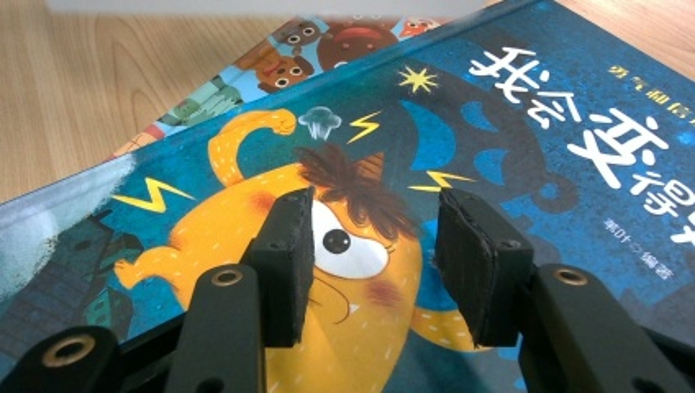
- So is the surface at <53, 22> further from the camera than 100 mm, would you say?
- Yes.
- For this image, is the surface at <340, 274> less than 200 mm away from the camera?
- Yes.
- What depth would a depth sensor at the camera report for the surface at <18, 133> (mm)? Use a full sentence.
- From the viewpoint of this photo, the surface at <18, 133> is 176 mm away.
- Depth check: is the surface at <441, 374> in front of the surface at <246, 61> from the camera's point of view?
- Yes.
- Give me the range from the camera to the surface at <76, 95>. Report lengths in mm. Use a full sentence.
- From the lens, the surface at <76, 95> is about 190 mm away.
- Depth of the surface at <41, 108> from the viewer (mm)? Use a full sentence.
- The surface at <41, 108> has a depth from the camera of 185 mm.
